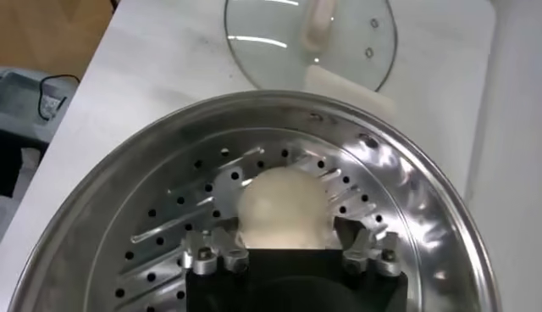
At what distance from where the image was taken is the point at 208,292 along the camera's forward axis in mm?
131

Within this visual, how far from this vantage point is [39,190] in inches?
13.64

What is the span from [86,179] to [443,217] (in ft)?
0.778

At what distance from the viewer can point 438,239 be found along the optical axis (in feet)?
0.687

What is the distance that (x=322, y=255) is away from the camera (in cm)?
16.0

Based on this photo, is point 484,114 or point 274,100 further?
point 484,114

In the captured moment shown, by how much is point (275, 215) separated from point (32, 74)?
102.1cm

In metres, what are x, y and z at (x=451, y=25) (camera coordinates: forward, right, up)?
(0.492, 0.318, 0.236)

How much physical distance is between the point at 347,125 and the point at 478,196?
35.7 centimetres

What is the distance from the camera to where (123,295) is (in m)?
0.218

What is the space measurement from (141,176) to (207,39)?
0.281 metres

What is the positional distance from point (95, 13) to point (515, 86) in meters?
1.305

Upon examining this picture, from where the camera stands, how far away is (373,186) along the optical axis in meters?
0.245

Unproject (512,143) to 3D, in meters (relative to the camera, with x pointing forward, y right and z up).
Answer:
(0.411, 0.357, 0.020)

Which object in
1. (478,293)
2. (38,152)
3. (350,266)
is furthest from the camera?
(38,152)

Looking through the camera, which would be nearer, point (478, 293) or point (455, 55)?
point (478, 293)

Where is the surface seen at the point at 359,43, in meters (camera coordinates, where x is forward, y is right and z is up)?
(0.451, 0.139, 0.185)

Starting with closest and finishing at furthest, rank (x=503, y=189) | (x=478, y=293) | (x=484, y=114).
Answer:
(x=478, y=293) < (x=503, y=189) < (x=484, y=114)

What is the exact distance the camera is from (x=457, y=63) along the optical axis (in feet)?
1.581

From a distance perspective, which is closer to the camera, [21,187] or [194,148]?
[194,148]

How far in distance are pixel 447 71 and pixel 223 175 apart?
447mm

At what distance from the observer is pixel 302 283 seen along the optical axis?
135mm

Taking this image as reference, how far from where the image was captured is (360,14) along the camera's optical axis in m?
0.459
